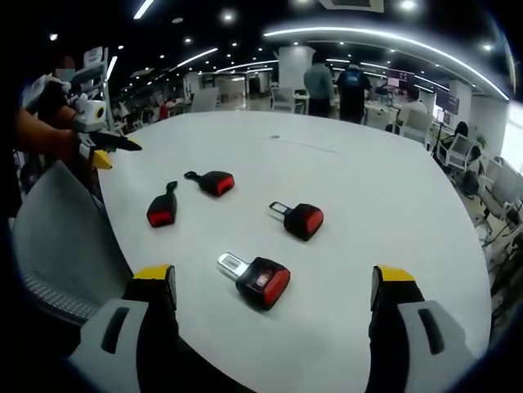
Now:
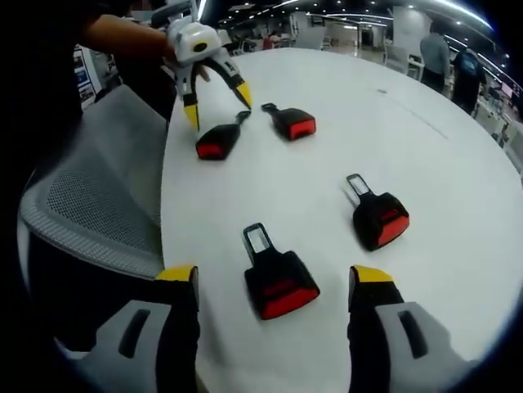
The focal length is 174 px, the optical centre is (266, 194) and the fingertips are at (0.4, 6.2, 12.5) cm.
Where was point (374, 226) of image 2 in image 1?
[301, 222]
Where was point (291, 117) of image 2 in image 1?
[214, 178]
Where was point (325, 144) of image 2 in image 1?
[245, 191]
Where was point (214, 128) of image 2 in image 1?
[154, 199]
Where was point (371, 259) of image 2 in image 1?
[310, 244]
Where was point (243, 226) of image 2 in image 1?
[214, 260]
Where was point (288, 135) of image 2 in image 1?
[216, 192]
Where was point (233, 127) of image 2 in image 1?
[169, 196]
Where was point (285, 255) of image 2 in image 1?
[256, 260]
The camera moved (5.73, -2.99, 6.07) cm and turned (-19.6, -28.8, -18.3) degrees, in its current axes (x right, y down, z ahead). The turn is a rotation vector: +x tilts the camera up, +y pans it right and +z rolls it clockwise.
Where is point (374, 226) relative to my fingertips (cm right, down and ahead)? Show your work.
Same point in image 1: (301, 222)
Lens distortion: too large to triangulate
Depth by eye ≈ 13.2 cm
Right of the camera ≈ 9.7 cm
Down from the camera ≈ 2.9 cm
Offset = (right, down, depth) - fingertips = (9.7, 2.9, 13.2) - (0.4, 6.2, 12.5) = (9.3, -3.3, 0.7) cm
Between the fingers? no
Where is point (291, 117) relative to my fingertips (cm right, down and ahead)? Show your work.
Same point in image 1: (214, 178)
Lens distortion: too large to triangulate
Depth by eye ≈ 25.2 cm
Right of the camera ≈ 3.9 cm
Down from the camera ≈ -12.0 cm
Offset = (right, down, depth) - fingertips = (3.9, -12.0, 25.2) - (0.4, 6.2, 12.5) = (3.5, -18.2, 12.7) cm
Between the fingers? no
